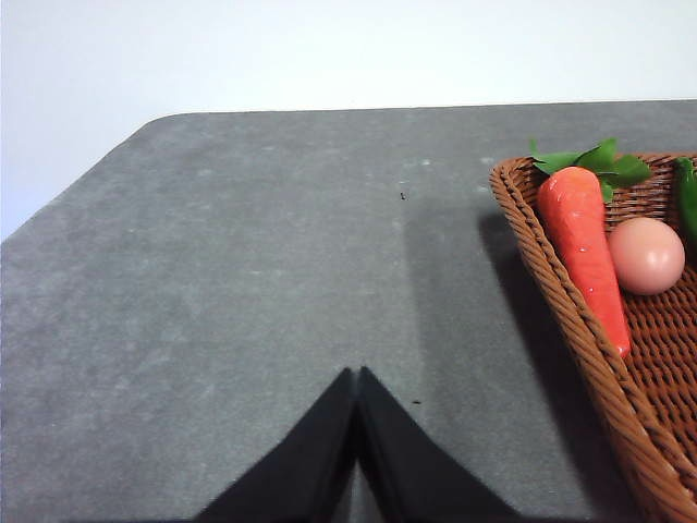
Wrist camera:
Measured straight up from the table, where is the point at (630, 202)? It's 34mm up.
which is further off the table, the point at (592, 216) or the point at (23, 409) The point at (592, 216) is higher.
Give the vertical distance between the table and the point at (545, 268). Its height is 64mm.
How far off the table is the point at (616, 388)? It's 65mm up.
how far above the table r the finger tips The drop is 121mm.
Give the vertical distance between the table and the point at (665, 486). Its height is 64mm.
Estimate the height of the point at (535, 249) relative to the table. It's 64mm up.
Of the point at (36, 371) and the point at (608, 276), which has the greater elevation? The point at (608, 276) is higher.
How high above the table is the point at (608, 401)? Its height is 62mm.
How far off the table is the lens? The camera is at 214mm.
